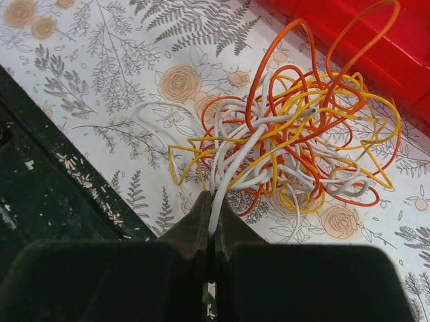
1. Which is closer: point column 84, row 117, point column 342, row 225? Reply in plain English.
Point column 342, row 225 is the nearer one.
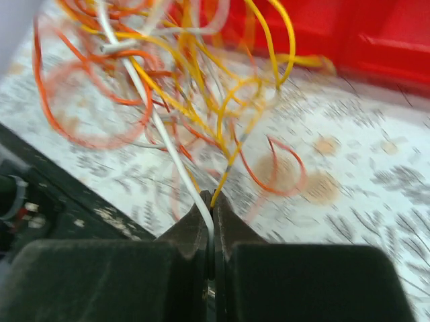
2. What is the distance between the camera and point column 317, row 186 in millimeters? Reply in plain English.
227 mm.
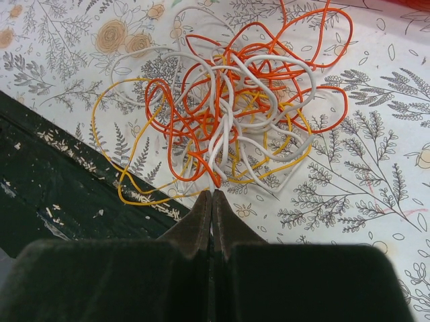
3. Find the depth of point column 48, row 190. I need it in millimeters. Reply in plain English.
Roughly 280 mm.
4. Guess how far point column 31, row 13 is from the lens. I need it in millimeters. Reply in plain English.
Roughly 334 mm from the viewpoint.
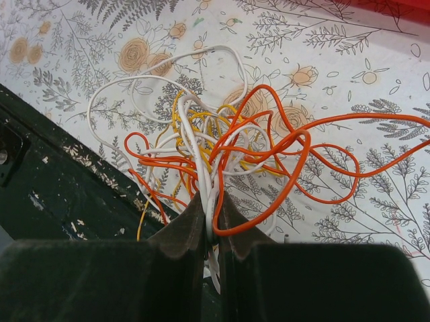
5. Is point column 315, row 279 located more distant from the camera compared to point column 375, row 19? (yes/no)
No.
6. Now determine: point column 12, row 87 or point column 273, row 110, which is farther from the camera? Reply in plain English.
Point column 12, row 87, by depth.
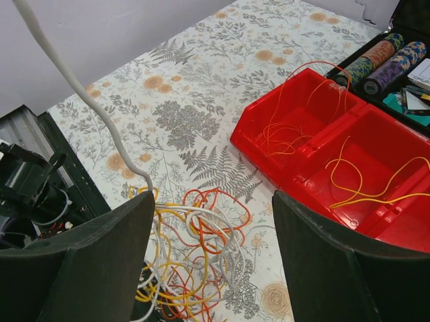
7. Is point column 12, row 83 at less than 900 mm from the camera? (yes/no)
Yes.
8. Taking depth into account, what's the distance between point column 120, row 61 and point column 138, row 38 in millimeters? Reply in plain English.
77 mm or so.
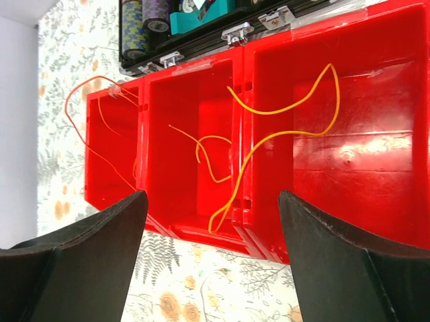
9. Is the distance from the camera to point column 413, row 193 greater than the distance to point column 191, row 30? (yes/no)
No.
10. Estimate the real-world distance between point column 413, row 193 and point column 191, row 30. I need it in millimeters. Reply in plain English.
Roughly 260 mm in a straight line.
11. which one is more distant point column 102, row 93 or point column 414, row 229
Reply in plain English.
Point column 102, row 93 is further.
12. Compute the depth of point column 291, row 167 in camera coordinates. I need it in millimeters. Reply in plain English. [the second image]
I'd say 240 mm.
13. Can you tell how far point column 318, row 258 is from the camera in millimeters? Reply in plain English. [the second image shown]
It's 33 mm away.
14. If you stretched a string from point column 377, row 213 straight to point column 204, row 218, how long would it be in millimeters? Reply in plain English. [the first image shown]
About 173 mm.
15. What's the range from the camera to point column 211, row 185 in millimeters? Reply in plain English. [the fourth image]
Somewhere near 125 mm.
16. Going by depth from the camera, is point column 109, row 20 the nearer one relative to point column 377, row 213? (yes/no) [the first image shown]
No.
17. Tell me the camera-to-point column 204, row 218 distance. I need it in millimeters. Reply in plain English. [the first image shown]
Looks like 101 mm.
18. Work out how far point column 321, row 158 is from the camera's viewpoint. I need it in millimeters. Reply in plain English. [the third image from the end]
Roughly 190 mm from the viewpoint.
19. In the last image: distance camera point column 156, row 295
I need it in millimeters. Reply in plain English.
Point column 156, row 295 sits about 372 mm away.
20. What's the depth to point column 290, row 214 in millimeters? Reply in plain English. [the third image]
I'd say 196 mm.
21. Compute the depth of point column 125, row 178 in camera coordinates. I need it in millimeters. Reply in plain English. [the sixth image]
382 mm, roughly.
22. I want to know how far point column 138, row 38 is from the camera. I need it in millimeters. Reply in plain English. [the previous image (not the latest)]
Maybe 703 mm.
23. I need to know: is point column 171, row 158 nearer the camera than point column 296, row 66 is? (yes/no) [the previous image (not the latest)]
Yes.
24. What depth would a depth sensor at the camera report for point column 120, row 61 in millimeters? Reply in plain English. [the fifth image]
I'd estimate 707 mm.
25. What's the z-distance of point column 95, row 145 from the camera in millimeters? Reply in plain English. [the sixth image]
It's roughly 347 mm from the lens.
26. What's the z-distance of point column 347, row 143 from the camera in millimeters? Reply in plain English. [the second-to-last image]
The camera is 423 mm from point column 347, row 143.
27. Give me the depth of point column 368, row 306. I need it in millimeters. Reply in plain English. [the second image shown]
29 mm from the camera.
